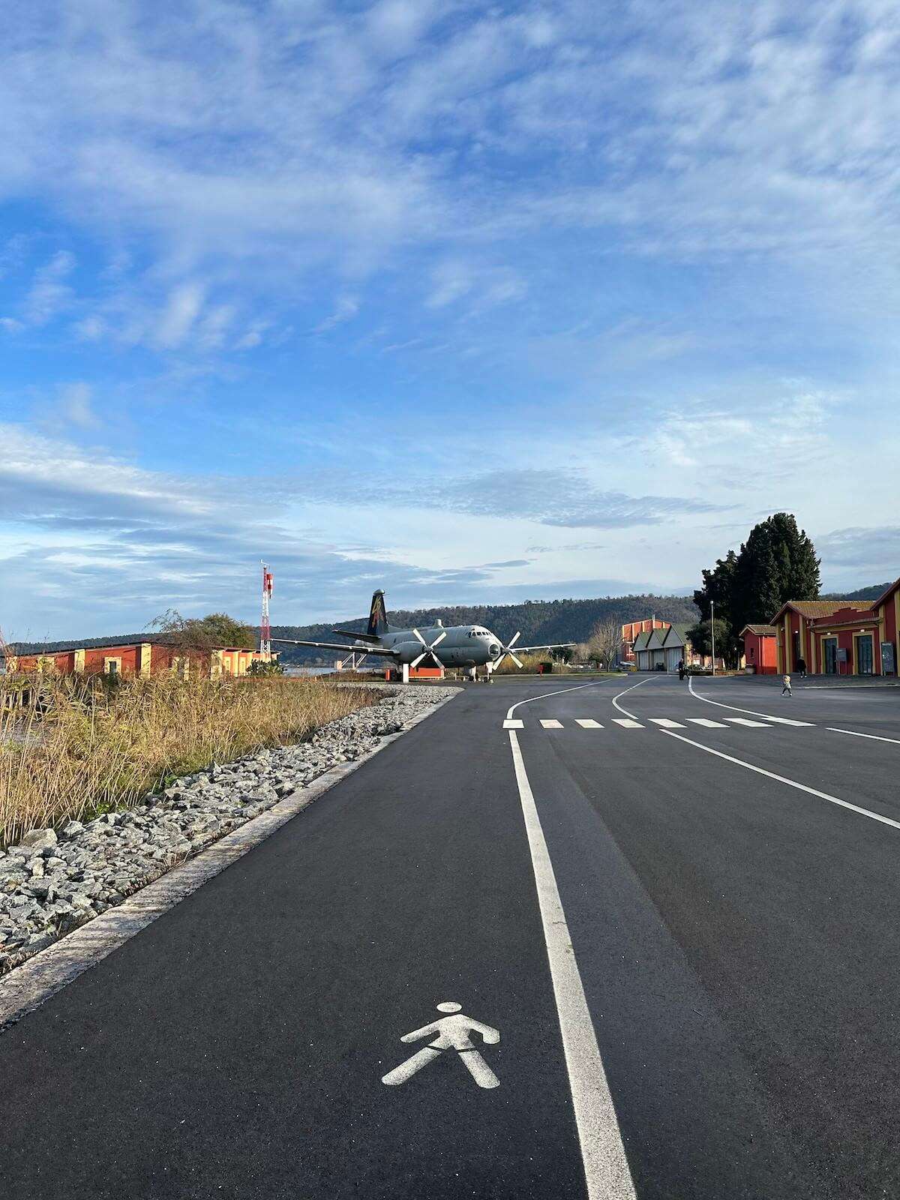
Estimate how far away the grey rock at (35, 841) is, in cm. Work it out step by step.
Opposite edges: (18, 845), (57, 838)
True span: about 37.8 cm
Span in pixels = sqrt((57 - 18)^2 + (845 - 838)^2) = 40 px
Focal length: about 890 px
Depth = focal length * true span / span in pixels = 890 * 37.8 / 40 = 841.0 cm
